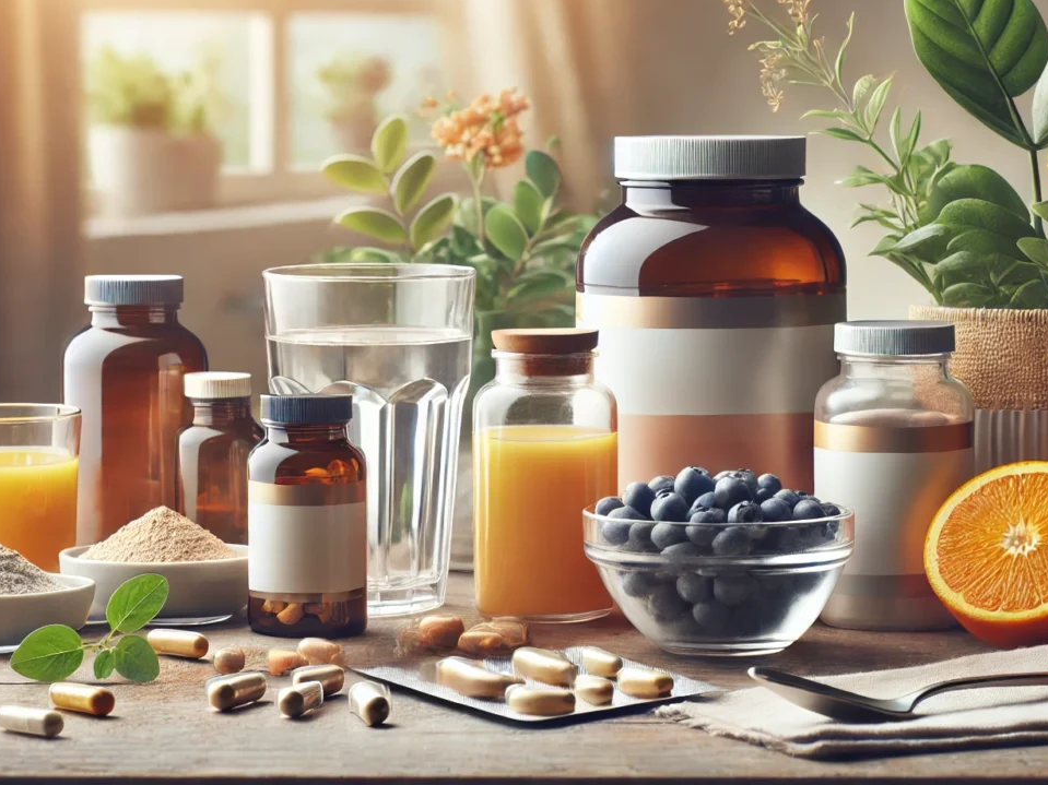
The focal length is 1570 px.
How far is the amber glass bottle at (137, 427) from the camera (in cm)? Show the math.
Edge pixels: (105, 274), (105, 539)
True span ~ 19.3 cm
Span in pixels = 539 - 274 = 265 px
Depth = focal length * true span / span in pixels = 1570 * 19.3 / 265 = 114.3 cm
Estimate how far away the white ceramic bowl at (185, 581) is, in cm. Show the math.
Edge pixels: (59, 572), (247, 569)
True span ~ 12.1 cm
Span in pixels = sqrt((247 - 59)**2 + (572 - 569)**2) = 188 px
Depth = focal length * true span / span in pixels = 1570 * 12.1 / 188 = 101.0 cm
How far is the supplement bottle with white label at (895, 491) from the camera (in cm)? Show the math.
Edge pixels: (893, 320), (893, 629)
True span ~ 19.7 cm
Span in pixels = 629 - 320 = 309 px
Depth = focal length * true span / span in pixels = 1570 * 19.7 / 309 = 100.1 cm
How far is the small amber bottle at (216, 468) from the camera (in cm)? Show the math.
Edge pixels: (237, 372), (221, 540)
True span ~ 12.0 cm
Span in pixels = sqrt((237 - 221)**2 + (540 - 372)**2) = 169 px
Depth = focal length * true span / span in pixels = 1570 * 12.0 / 169 = 111.5 cm
